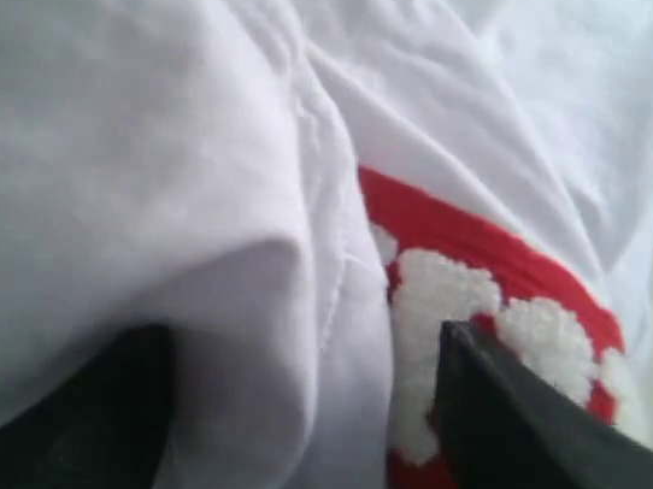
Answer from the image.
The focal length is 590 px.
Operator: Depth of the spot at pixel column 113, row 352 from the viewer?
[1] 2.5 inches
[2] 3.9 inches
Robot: 2
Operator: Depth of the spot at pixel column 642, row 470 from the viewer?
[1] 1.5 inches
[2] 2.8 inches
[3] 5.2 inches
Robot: 2
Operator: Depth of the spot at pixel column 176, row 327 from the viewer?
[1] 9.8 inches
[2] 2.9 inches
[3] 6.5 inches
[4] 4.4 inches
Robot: 4
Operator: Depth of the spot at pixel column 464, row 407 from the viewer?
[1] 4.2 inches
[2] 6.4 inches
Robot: 1
